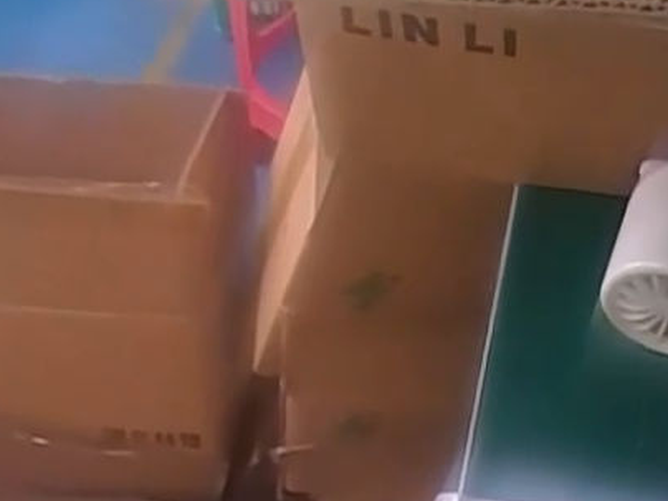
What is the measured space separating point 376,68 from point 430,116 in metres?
0.03

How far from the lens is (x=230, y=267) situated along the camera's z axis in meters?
0.74

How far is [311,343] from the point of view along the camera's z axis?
71.2cm

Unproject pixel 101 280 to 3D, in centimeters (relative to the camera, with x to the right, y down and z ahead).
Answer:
(-16.5, 2.3, 76.9)

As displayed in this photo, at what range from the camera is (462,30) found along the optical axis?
360mm

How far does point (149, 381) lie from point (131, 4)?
1234mm

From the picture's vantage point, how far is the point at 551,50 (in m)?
0.35

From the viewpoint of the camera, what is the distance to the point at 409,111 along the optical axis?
0.42 meters

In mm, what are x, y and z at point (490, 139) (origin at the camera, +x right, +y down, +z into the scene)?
(68, -47, 414)

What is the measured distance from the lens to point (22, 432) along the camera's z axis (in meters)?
0.85

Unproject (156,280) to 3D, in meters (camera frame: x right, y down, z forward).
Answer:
(-0.125, 0.023, 0.762)

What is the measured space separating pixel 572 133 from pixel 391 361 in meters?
0.35

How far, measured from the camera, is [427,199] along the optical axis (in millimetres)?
591

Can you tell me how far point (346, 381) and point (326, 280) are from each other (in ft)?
0.35

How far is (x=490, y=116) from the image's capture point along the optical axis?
1.313 ft

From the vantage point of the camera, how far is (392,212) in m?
0.61
